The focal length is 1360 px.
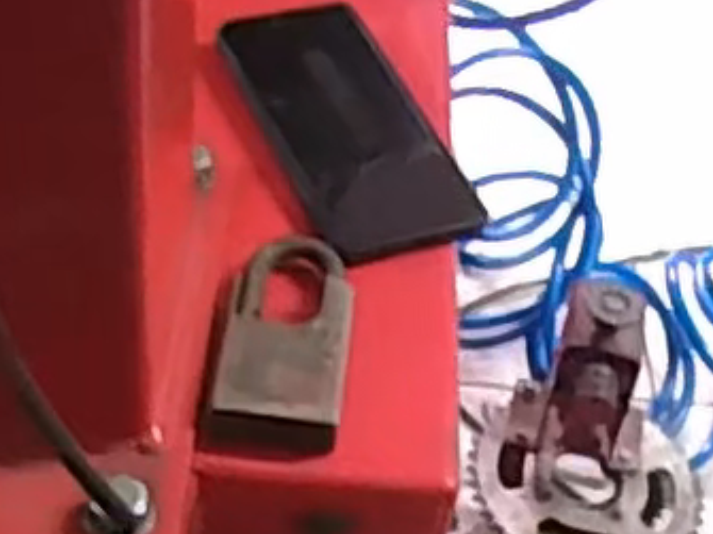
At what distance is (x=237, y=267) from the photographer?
570mm

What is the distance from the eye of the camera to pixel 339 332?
53.0 cm

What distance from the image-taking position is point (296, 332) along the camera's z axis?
525mm

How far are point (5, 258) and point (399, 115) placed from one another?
317 millimetres

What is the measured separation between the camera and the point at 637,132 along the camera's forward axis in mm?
1593

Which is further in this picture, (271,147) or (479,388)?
(479,388)

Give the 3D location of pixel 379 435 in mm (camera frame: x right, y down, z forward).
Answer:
(9, 65, 528)

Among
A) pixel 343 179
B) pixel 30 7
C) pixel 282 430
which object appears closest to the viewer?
pixel 30 7

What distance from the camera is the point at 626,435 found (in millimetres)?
1002

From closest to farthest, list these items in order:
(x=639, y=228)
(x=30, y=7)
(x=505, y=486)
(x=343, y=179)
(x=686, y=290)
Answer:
(x=30, y=7) → (x=343, y=179) → (x=505, y=486) → (x=686, y=290) → (x=639, y=228)

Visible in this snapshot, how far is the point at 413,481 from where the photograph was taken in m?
0.521

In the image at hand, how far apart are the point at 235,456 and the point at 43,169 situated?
177 millimetres

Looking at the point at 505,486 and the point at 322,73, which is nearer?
the point at 322,73

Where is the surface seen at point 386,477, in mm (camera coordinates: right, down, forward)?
(11, 80, 517)

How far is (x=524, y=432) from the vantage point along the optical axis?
39.01 inches

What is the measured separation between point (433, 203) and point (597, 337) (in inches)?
12.42

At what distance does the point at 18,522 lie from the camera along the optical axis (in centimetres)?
47.7

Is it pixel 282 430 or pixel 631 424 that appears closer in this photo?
pixel 282 430

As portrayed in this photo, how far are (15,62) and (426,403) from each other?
0.259m

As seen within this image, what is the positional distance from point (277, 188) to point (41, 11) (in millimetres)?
284

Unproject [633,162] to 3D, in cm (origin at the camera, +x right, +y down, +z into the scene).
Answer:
(31.7, -12.0, 155.3)

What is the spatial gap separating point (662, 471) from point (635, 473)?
0.064 ft

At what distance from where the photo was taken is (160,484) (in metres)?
0.490
